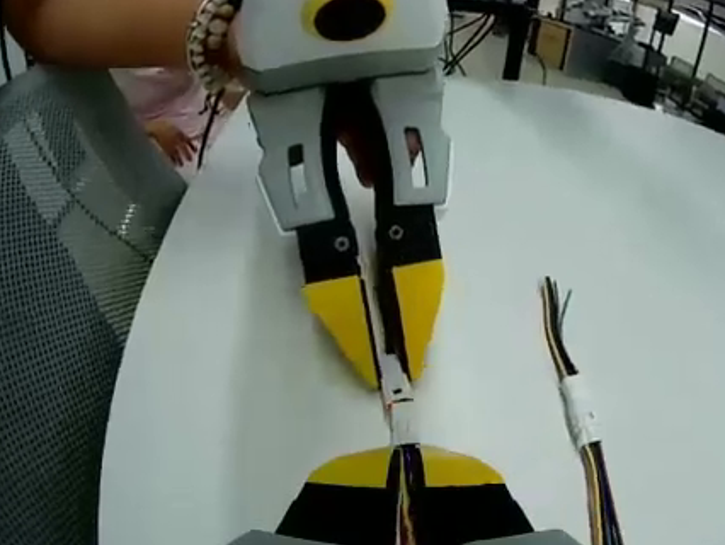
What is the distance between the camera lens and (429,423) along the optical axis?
140 millimetres

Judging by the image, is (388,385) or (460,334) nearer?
(388,385)

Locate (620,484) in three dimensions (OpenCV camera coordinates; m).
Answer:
(0.110, 0.091, 0.106)

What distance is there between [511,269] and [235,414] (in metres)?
0.17

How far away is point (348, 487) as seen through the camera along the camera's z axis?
0.08 meters

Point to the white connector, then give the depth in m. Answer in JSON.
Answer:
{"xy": [397, 399], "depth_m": 0.141}

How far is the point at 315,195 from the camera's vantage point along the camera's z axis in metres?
0.14

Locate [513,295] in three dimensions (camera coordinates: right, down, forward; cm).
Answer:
(8.2, 1.2, 18.6)

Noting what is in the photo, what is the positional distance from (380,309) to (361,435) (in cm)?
6.7

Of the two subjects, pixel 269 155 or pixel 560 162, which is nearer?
pixel 269 155

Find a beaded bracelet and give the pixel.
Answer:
(203, 45)

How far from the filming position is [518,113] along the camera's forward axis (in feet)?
1.28

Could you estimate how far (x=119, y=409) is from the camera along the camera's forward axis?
0.476 feet

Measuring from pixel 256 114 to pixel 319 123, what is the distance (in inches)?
1.11

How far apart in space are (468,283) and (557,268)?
0.203 ft

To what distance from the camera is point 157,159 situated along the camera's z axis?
10.78 inches

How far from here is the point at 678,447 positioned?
4.34 inches

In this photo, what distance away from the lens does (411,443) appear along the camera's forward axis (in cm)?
12.7

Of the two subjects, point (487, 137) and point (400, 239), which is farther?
point (487, 137)
